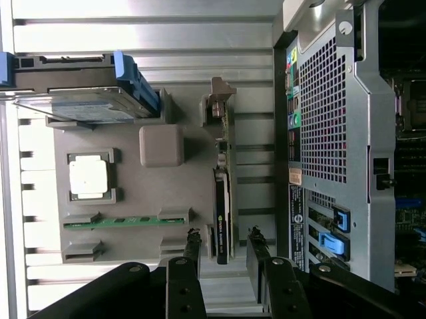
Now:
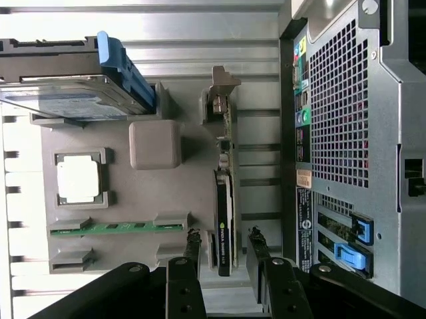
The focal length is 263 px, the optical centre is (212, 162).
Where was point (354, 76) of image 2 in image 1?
[335, 85]
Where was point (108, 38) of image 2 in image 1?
[123, 56]
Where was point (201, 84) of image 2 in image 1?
[201, 89]
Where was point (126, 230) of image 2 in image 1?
[132, 224]
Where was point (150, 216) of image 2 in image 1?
[154, 211]
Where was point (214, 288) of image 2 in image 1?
[213, 278]
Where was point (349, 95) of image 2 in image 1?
[332, 102]
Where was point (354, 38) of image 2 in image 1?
[335, 52]
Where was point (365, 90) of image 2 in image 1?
[344, 98]
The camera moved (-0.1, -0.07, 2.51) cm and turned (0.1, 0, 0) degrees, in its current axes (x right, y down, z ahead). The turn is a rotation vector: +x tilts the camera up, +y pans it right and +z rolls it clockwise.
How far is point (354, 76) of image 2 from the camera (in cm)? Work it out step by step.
Match in image 1: (335, 85)
Lens distortion: small
Without the rotation = (335, 85) rotated by (-0.1, 0, 0) degrees = (335, 85)
Disparity in x = 335 − 354 = -19 px
Pixels from centre = 335 − 212 = 123 px
Depth = (focal length × move right − pixels from centre × move ahead) / disparity = (263 × (-0.1) − 123 × 2.51) / (-19) = (-26.3 − 308.73) / (-19) = -335.03 / (-19) = 17.6 cm
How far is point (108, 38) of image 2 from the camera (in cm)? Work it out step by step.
Match in image 1: (123, 56)
Lens distortion: small
Without the rotation = (123, 56) rotated by (-0.1, 0, 0) degrees = (123, 57)
Disparity in y = 57 − 38 = 19 px
Pixels from centre = 57 − 162 = -105 px
Depth = (focal length × move down − pixels from centre × move ahead) / disparity = (263 × (-0.07) − (-105) × 2.51) / 19 = (-18.41 − (-263.55)) / 19 = 245.14 / 19 = 12.9 cm
